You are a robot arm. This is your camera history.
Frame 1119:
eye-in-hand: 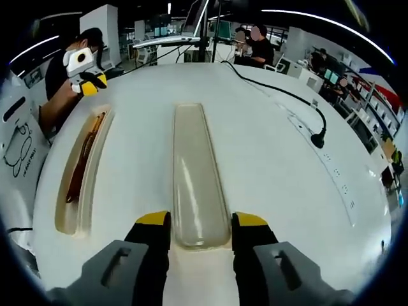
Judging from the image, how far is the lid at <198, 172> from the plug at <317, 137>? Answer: around 10.5 inches
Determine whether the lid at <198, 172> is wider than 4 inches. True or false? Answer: false
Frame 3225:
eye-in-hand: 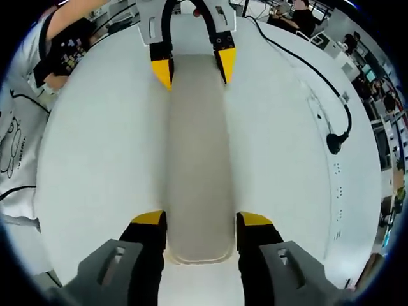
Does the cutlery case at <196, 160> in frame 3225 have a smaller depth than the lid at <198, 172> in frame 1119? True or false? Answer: true
